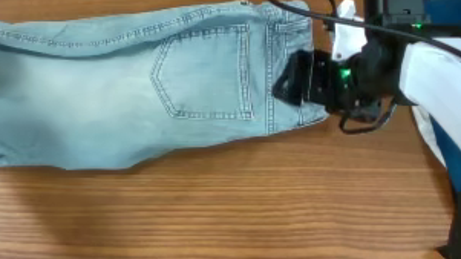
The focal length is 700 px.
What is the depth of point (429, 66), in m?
0.61
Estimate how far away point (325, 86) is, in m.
0.83
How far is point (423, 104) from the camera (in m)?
0.63
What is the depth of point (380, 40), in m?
0.68
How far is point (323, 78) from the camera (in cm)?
83.0
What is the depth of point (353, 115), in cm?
85.2
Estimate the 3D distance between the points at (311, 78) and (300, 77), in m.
0.02
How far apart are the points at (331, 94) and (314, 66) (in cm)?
3.9
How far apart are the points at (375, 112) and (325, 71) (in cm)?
8.4
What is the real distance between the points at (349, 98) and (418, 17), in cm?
12.4
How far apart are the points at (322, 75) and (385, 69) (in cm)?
14.7
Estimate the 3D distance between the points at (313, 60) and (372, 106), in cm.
9.7
